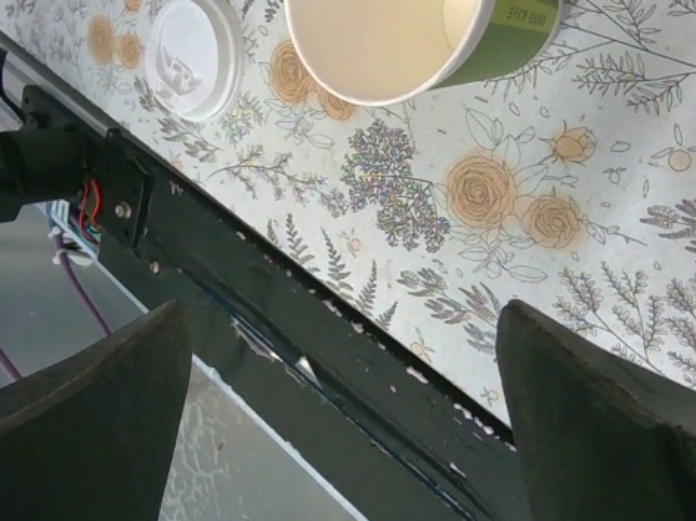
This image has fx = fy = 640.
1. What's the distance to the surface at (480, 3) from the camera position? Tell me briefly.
Roughly 20.2 cm.
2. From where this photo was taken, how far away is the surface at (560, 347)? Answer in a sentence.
The depth is 10.9 cm.
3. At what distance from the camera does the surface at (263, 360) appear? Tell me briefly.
Looks like 46.9 cm.
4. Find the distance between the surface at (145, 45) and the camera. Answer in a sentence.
The surface at (145, 45) sits about 48.4 cm away.
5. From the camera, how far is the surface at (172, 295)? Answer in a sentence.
It's 52.1 cm away.
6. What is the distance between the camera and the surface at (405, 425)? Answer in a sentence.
It's 40.1 cm away.
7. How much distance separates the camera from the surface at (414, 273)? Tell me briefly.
37.6 cm or so.
